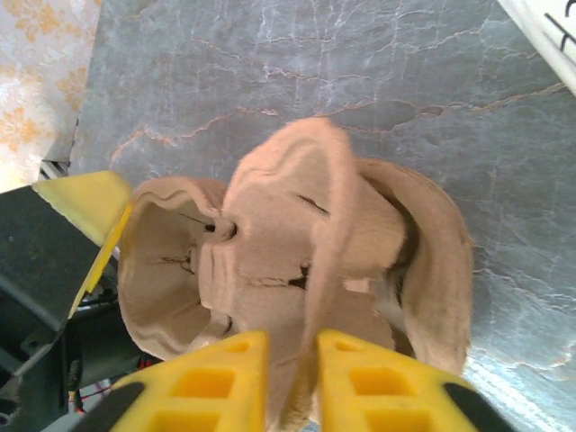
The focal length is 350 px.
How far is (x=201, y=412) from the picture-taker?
0.188 ft

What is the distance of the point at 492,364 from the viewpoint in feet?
0.523

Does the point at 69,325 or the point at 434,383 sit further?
the point at 69,325

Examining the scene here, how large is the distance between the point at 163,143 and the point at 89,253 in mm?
189

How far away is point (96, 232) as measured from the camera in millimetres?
146

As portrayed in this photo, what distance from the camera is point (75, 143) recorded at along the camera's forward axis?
0.425 metres

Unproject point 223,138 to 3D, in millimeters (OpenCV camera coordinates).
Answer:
(-51, -57, 265)

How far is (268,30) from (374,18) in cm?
7.9

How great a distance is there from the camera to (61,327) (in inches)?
5.42

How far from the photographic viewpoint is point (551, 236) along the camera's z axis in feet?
0.479

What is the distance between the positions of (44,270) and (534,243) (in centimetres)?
20.1

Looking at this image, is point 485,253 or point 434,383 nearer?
point 434,383

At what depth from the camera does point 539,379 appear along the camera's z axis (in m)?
0.149

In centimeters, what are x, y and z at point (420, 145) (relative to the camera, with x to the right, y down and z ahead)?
(6.5, -3.4, 17.8)

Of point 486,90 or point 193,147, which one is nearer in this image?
point 486,90

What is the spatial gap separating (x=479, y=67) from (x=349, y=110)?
0.068 metres

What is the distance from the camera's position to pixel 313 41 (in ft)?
0.708

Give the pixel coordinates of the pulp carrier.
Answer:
(360, 225)
